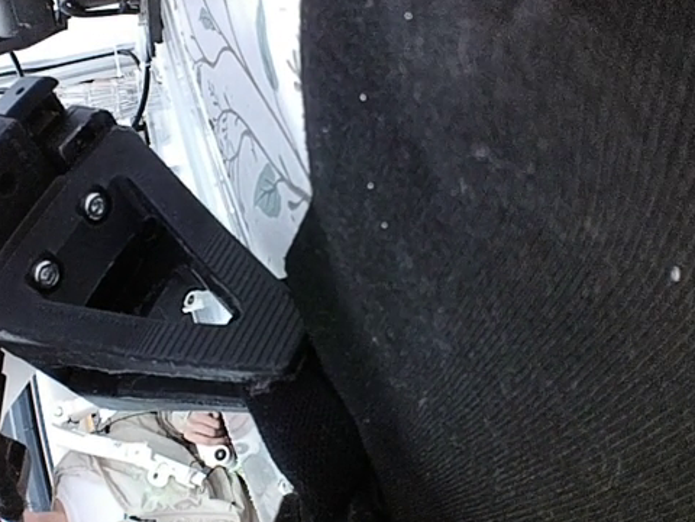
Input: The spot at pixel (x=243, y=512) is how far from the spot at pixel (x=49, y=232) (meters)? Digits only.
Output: 0.845
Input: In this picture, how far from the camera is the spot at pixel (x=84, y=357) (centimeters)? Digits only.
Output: 9.8
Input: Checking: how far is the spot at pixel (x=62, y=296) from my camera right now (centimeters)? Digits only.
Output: 10.6
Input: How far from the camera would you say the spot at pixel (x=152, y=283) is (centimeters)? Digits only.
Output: 13.3
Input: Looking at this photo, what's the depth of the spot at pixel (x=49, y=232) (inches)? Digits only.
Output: 4.1
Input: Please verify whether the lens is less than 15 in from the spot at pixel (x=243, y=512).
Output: no
